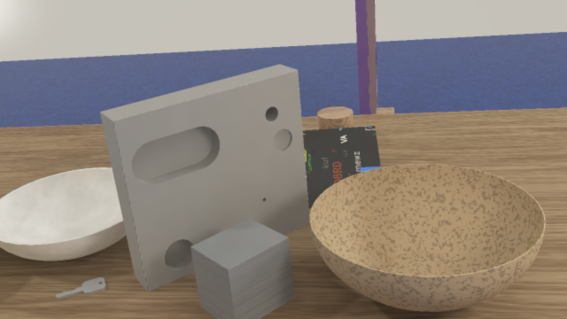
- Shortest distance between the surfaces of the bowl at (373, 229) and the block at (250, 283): 22mm
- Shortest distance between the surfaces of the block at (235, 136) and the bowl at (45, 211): 34mm
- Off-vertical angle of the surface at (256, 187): 0°
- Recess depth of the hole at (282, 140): 4mm
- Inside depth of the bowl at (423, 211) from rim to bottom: 75mm
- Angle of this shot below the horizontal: 24°
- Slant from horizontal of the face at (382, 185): 73°
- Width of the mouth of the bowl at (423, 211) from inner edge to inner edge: 211mm
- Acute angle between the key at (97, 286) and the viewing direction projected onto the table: 70°
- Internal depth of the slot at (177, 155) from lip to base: 16mm
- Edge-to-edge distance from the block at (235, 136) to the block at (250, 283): 49mm
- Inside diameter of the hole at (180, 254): 34mm
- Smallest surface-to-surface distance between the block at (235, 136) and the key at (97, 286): 31mm
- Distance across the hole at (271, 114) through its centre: 16mm
